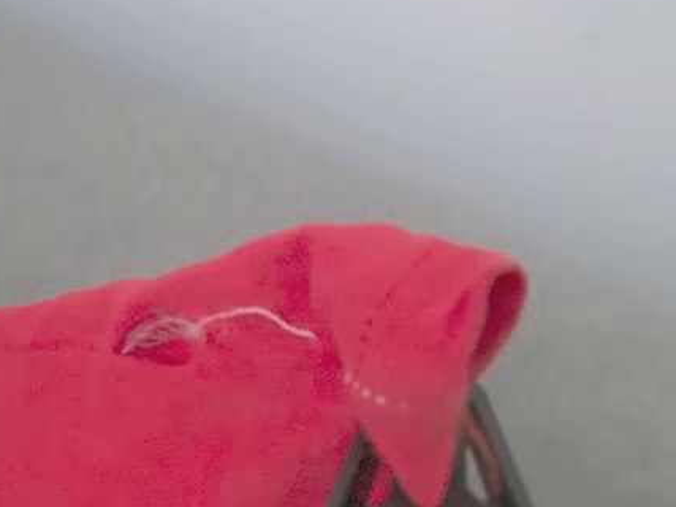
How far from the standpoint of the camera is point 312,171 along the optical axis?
0.331 meters

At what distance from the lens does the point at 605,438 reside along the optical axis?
27.4cm

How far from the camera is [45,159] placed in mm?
343

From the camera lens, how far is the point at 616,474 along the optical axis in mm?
266

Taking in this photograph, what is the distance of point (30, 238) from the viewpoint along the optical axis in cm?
31.8
